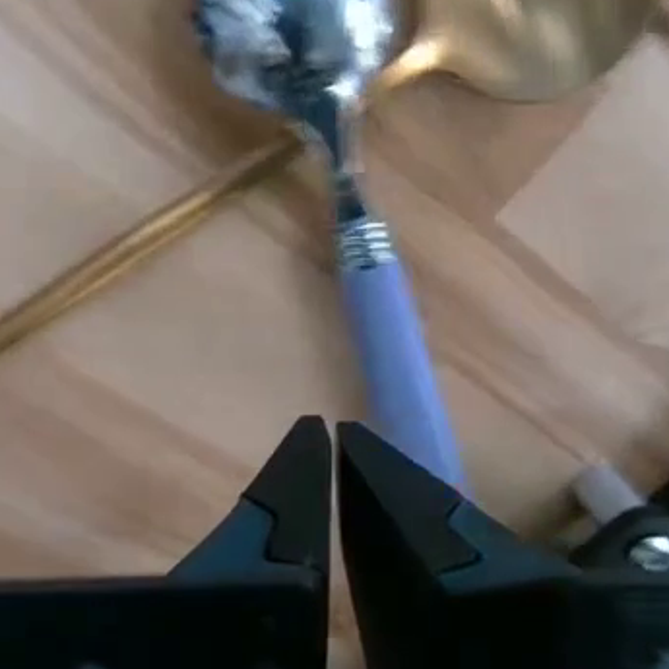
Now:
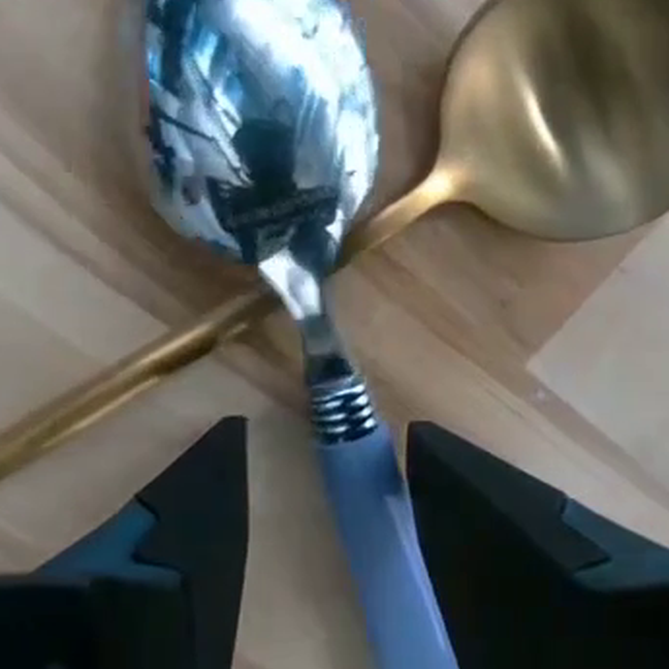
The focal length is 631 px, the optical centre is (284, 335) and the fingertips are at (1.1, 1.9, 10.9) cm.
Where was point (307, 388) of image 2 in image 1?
[331, 225]
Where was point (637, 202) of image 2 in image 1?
[582, 62]
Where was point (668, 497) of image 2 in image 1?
[619, 335]
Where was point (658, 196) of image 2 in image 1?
[599, 57]
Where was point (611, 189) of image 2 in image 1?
[560, 49]
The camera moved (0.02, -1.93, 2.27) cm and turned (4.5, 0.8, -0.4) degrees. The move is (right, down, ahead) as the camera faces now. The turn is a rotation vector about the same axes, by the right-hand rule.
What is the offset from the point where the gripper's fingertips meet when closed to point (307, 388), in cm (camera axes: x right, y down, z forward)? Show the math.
Same point in image 1: (331, 225)
Lens distortion: small
Corrected for the turn = (331, 225) rotated by (-4.5, -0.8, 0.4) degrees = (322, 276)
Shift in y = 276 − 388 = -112 px
Pixels from centre = 276 − 335 = -59 px
Depth = (focal length × move down − pixels from centre × move ahead) / shift = (631 × (-1.93) − (-59) × 2.27) / (-112) = (-1217.83 − (-133.93)) / (-112) = -1083.9 / (-112) = 9.7 cm
Right of the camera = (x − centre x) × depth / focal length = (307 − 284) × 9.7 / 631 = 0.4 cm
Down from the camera = (y − centre y) × depth / focal length = (388 − 335) × 9.7 / 631 = 0.8 cm
From the fingertips = (right, down, depth) − fingertips = (0.4, 0.8, 9.7) − (1.1, 1.9, 10.9) = (-0.7, -1.1, -1.2) cm
Is that point where the fingertips would close? maybe
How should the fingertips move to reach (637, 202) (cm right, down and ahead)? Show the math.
Same point in image 1: (582, 62)
Lens distortion: small
Corrected for the turn = (582, 62) rotated by (-4.5, -0.8, 0.4) degrees = (564, 122)
Shift in y = 122 − 202 = -80 px
Pixels from centre = 122 − 335 = -213 px
Depth = (focal length × move down − pixels from centre × move ahead) / shift = (631 × (-1.93) − (-213) × 2.27) / (-80) = (-1217.83 − (-483.51)) / (-80) = -734.32 / (-80) = 9.2 cm
Right of the camera = (x − centre x) × depth / focal length = (637 − 284) × 9.2 / 631 = 5.1 cm
Down from the camera = (y − centre y) × depth / focal length = (202 − 335) × 9.2 / 631 = -1.9 cm
From the fingertips = (right, down, depth) − fingertips = (5.1, -1.9, 9.2) − (1.1, 1.9, 10.9) = (4.0, -3.8, -1.7) cm
Is that point where the fingertips would close? no
